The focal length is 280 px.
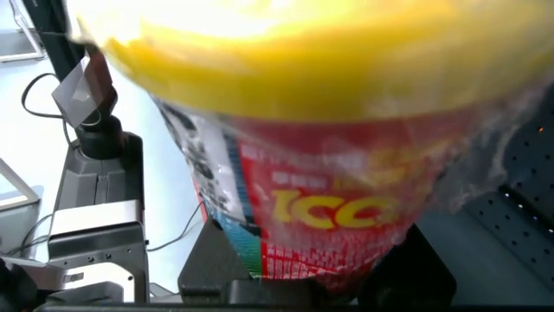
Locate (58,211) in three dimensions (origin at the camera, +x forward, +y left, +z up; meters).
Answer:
(0.510, 0.392, -0.098)

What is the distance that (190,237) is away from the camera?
1.37 m

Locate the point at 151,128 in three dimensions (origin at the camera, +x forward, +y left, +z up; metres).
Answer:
(1.894, 0.824, 0.192)

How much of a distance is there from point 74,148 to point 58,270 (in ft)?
0.88

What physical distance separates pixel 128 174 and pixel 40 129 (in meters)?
1.84

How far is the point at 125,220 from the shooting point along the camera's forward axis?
0.52m

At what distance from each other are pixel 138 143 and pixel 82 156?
0.372 ft

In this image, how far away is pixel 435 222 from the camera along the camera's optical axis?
1.321ft

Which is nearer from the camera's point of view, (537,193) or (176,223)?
(537,193)

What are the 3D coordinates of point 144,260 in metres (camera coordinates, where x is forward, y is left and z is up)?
(0.509, 0.235, -0.185)

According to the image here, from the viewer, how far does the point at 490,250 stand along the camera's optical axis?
0.38m

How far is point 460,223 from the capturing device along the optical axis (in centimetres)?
40.1

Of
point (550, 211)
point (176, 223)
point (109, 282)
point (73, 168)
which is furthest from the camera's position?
point (176, 223)

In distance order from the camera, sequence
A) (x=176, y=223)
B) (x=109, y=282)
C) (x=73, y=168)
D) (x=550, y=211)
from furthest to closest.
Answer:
(x=176, y=223) > (x=73, y=168) > (x=109, y=282) > (x=550, y=211)

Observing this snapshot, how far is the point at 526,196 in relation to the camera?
1.182 ft

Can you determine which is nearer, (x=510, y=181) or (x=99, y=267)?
(x=510, y=181)

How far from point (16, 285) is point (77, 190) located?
25.1 cm

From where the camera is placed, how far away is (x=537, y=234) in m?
0.35

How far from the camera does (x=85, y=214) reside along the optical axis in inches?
20.32

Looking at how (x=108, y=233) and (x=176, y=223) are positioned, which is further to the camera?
(x=176, y=223)

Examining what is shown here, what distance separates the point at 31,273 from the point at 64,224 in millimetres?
126

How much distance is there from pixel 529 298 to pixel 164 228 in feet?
4.51

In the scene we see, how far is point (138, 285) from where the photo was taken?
469mm
